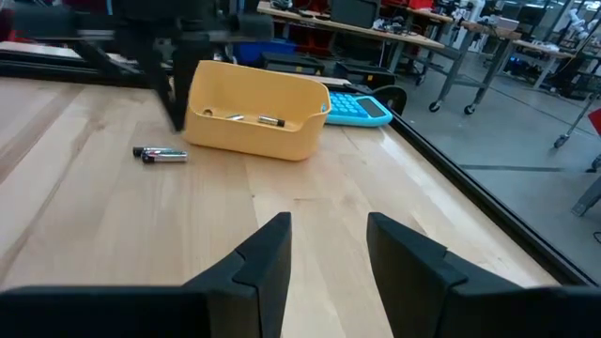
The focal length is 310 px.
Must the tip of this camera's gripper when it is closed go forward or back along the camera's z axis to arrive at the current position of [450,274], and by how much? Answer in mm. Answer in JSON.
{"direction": "back", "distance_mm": 48}

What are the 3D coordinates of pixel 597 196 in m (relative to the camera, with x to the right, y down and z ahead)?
(2.116, 0.193, 2.147)

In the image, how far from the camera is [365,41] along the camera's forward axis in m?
3.175

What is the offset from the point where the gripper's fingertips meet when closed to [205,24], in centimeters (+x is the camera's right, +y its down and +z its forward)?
(-9.0, -13.7, 13.7)

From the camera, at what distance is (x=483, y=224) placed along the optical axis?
0.378m

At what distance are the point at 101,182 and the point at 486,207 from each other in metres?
0.465

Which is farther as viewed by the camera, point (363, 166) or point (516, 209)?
point (516, 209)

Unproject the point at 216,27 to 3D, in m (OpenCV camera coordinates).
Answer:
(-0.072, -0.119, 0.252)

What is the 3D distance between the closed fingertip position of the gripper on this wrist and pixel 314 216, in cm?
22.5

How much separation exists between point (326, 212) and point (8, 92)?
0.489 meters

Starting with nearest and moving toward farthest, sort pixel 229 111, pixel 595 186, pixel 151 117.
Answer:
pixel 151 117, pixel 229 111, pixel 595 186

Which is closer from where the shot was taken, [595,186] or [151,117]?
[151,117]

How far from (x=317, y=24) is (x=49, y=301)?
118.86 inches

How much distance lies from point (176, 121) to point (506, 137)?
3903 mm

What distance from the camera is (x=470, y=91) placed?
466.6 centimetres

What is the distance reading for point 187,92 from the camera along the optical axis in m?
0.275

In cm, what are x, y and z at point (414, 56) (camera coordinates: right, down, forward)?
(147.8, -148.5, 396.0)

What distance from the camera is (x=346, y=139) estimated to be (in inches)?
20.24

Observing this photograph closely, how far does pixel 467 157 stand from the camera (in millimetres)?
2705

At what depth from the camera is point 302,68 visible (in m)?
2.262

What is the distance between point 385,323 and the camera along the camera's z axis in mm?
239

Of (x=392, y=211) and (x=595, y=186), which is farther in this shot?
(x=595, y=186)

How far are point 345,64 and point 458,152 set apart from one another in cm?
131.9

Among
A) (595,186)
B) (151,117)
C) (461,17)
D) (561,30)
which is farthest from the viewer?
(561,30)

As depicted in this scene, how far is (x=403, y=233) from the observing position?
3.31 inches

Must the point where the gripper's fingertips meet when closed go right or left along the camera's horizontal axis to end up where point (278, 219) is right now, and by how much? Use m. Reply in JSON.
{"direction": "left", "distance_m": 0.018}

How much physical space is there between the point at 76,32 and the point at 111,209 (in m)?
0.154
